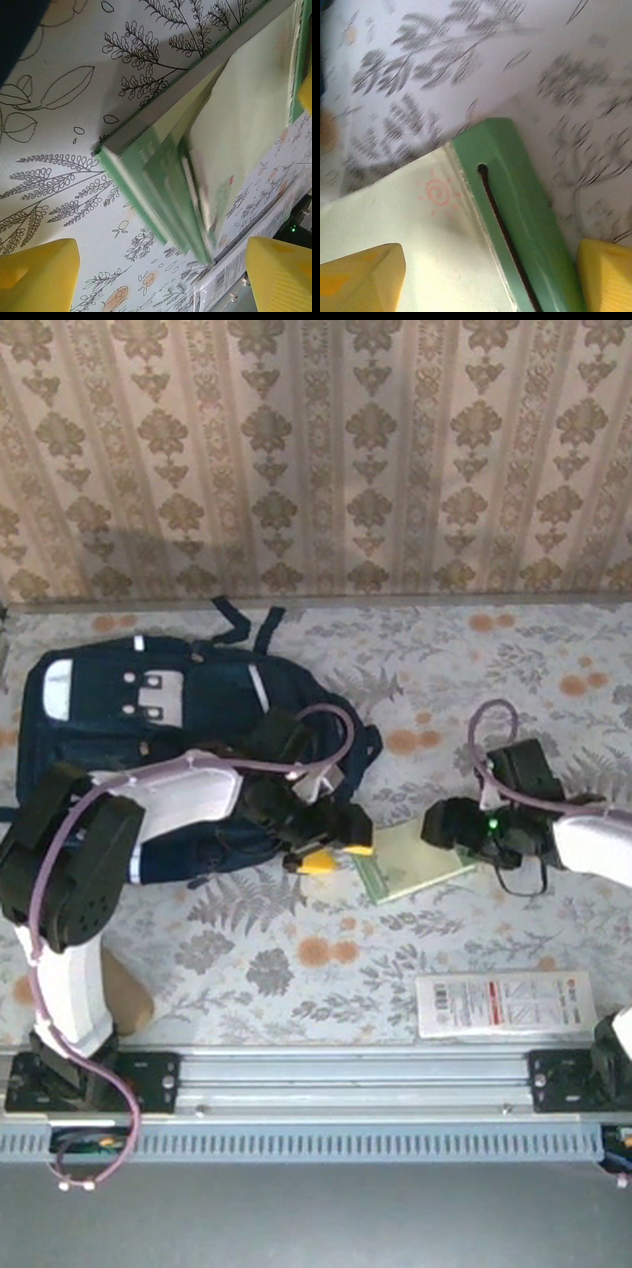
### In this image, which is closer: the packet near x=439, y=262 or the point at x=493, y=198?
the point at x=493, y=198

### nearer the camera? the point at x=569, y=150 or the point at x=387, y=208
the point at x=569, y=150

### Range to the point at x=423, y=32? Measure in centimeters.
12.0 centimeters

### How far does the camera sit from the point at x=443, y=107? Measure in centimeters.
11.9 centimeters

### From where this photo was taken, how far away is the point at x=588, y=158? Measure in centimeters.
8.7 centimeters

